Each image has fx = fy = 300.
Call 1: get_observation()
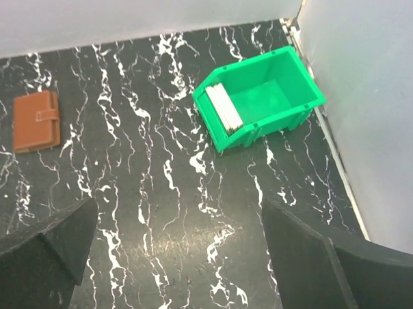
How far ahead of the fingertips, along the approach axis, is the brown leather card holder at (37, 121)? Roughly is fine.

31 cm.

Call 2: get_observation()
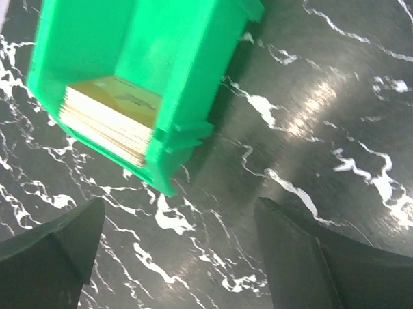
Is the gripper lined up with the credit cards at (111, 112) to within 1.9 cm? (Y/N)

N.

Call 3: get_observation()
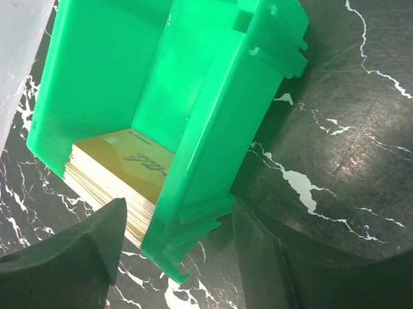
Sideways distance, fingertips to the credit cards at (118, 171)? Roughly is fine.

Left by 3 cm.

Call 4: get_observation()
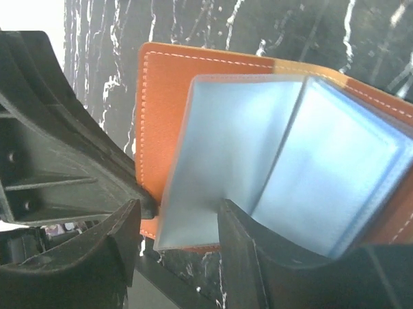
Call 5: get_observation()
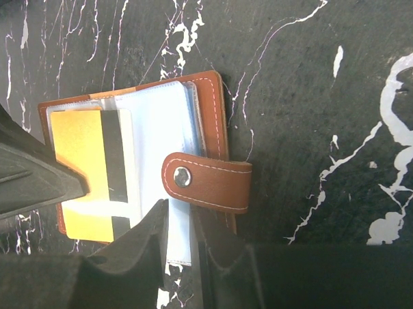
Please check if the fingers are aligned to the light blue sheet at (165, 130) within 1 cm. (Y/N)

N.

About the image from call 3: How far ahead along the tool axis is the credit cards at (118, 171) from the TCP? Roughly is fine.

3 cm.

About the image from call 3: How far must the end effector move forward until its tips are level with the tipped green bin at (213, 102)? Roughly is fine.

1 cm.

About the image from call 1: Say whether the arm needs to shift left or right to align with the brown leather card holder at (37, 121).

Left.

